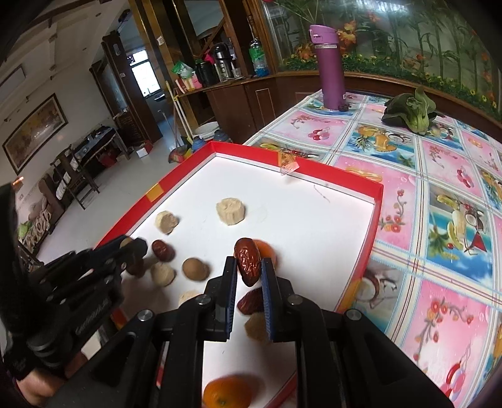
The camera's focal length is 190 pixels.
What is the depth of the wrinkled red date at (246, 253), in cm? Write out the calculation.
Physical size ≈ 3.1 cm
Edges: (241, 238), (256, 282)
Apparent size = √((256 − 241)² + (282 − 238)²) = 46 px
Depth = focal length × physical size ÷ apparent size = 190 × 3.1 ÷ 46 = 12.8 cm
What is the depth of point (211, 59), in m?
1.28
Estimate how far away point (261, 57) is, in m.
1.00
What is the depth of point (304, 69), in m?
0.97
